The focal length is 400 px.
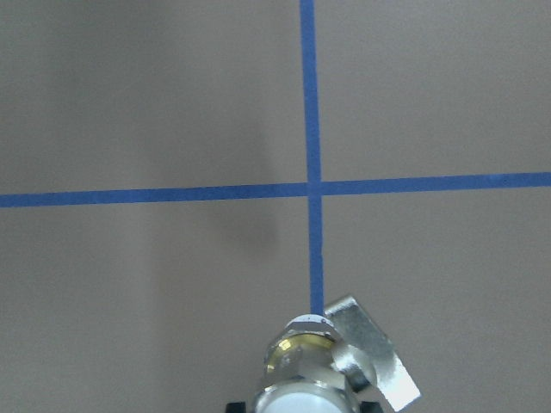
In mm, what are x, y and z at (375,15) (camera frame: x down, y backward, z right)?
(-126, -260, 65)

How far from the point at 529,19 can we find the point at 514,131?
7.0 centimetres

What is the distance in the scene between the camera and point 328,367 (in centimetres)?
17.1

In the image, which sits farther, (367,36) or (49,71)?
(49,71)

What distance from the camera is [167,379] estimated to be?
0.297 metres

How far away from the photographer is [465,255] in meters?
0.269

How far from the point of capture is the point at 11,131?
29.0 centimetres

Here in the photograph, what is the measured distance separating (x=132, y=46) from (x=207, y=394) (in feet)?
0.838

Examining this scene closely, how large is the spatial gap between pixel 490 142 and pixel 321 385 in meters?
0.195

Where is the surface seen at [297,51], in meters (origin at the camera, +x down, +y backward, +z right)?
(-0.105, -0.266, 0.015)

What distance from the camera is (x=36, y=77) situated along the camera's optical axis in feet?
0.934

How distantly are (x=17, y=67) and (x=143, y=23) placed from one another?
98mm

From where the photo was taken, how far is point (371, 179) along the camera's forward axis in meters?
0.270

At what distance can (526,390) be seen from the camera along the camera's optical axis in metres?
0.273

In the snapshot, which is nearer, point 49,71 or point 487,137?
point 487,137

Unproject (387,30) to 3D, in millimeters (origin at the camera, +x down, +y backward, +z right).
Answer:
(-116, -260, 73)

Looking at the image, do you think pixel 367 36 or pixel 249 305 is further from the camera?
pixel 249 305

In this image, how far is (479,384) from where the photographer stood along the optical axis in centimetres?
27.6

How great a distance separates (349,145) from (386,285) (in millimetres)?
99

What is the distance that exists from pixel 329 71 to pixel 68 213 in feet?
0.695

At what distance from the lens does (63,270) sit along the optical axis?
0.297 meters
